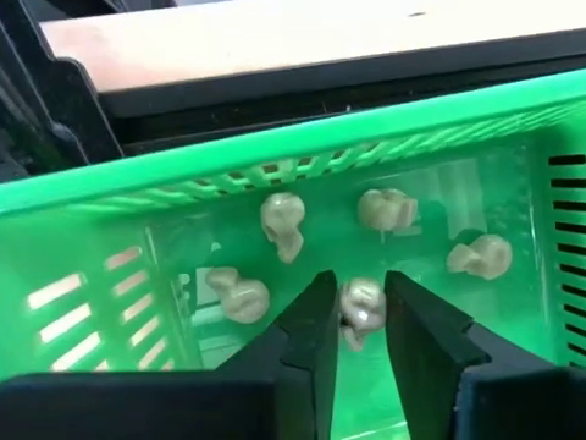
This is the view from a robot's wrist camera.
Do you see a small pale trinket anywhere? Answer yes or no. Yes.
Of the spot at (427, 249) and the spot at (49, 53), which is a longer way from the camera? The spot at (427, 249).
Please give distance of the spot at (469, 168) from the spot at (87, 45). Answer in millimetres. 118 mm.
